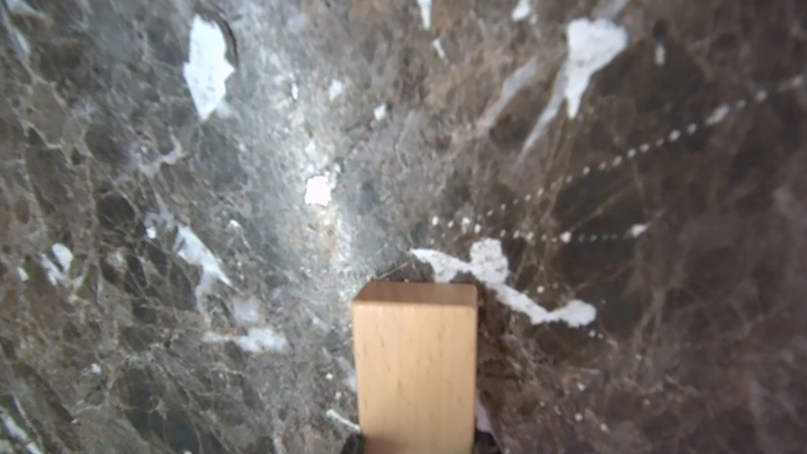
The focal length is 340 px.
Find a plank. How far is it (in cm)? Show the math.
Pixel: (412, 322)
Endpoints: (360, 423), (473, 423)
Size in pixels = 473 - 360 = 113 px
True size: about 2.7 cm
Depth = focal length * true size / size in pixels = 340 * 2.7 / 113 = 8.1 cm
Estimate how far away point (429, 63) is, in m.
0.077
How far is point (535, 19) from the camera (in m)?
0.072
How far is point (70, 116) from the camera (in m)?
0.096
